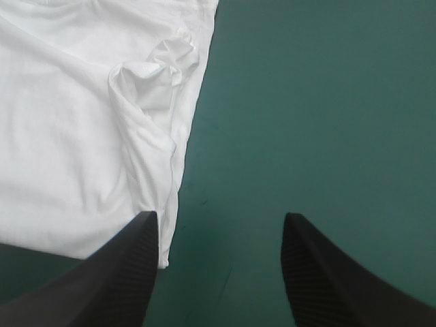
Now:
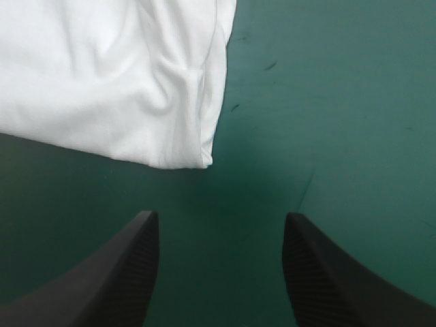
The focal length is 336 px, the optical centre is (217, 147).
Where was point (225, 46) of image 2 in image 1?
[177, 192]
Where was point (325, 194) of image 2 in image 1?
[238, 282]
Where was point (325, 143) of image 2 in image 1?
[237, 249]
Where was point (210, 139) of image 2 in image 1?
[167, 249]
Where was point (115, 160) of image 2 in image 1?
hidden
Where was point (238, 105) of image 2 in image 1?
[184, 226]
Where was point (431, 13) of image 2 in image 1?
[289, 174]
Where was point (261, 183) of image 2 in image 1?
[199, 276]
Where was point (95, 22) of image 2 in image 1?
[99, 181]
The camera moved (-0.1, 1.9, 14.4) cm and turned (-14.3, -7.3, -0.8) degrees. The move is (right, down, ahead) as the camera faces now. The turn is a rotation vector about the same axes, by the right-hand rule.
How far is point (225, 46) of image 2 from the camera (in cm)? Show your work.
Same point in image 1: (177, 192)
Lens distortion: small
With the camera's turn undone = (177, 192) rotated by (14.3, 7.3, 0.8) degrees = (220, 107)
Shift in y = 107 - 46 = 61 px
Pixels from centre = 107 - 147 = -40 px
Depth = (focal length * move down - pixels from centre * move ahead) / shift = (336 * 1.9 - (-40) * 14.4) / 61 = (638.4 - (-576)) / 61 = 1214.4 / 61 = 19.9 cm
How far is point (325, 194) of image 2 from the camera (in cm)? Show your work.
Same point in image 1: (238, 282)
Lens distortion: small
With the camera's turn undone = (238, 282) rotated by (14.3, 7.3, 0.8) degrees = (278, 194)
Shift in x = 278 - 325 = -47 px
Pixels from centre = 278 - 217 = 61 px
Depth = (focal length * move right - pixels from centre * move ahead) / shift = (336 * (-0.1) - 61 * 14.4) / (-47) = (-33.6 - 878.4) / (-47) = -912 / (-47) = 19.4 cm
